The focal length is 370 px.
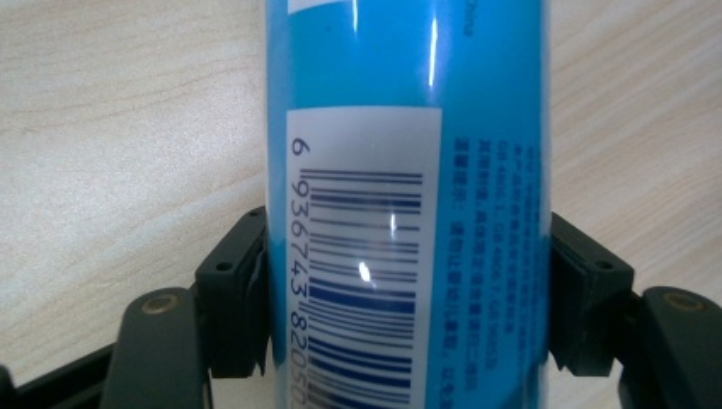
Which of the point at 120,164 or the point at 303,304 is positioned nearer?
the point at 303,304

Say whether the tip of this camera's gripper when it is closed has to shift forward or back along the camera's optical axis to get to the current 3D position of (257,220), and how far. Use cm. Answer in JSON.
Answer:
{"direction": "back", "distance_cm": 1.9}

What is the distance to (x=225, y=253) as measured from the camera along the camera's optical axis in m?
0.073

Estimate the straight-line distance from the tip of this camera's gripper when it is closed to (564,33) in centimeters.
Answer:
8.8

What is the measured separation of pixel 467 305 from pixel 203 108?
8.5 centimetres

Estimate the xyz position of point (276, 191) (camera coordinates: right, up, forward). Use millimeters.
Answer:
(-15, 2, 66)

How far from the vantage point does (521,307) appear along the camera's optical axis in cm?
6.4

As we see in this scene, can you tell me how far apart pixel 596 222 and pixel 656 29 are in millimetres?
72

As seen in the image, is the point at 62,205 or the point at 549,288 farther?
the point at 62,205

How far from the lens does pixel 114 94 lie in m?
0.096

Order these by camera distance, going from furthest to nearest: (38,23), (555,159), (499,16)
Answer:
(555,159), (38,23), (499,16)

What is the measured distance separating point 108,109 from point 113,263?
0.133 ft

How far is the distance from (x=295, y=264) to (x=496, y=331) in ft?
0.117

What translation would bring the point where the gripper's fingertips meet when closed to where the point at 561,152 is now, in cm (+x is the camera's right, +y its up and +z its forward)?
(5.9, 2.5, 1.2)

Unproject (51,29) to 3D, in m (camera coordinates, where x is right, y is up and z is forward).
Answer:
(-0.077, 0.044, 0.092)

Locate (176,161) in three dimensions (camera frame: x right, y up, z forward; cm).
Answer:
(-5.1, 1.2, 10.1)

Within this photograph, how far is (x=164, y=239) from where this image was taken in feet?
0.331

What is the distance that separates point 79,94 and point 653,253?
0.192 metres

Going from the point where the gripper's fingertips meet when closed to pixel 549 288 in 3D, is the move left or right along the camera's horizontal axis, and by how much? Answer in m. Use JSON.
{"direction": "right", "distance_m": 0.028}

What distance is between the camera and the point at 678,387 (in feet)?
0.164

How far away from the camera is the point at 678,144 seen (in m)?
0.136

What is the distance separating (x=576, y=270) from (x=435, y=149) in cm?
3.9

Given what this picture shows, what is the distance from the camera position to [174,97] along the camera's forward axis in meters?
0.099

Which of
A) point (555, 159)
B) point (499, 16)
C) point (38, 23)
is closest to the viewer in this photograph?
point (499, 16)

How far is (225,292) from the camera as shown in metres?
0.067

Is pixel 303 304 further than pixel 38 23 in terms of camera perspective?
No

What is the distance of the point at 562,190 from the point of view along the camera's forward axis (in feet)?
0.415
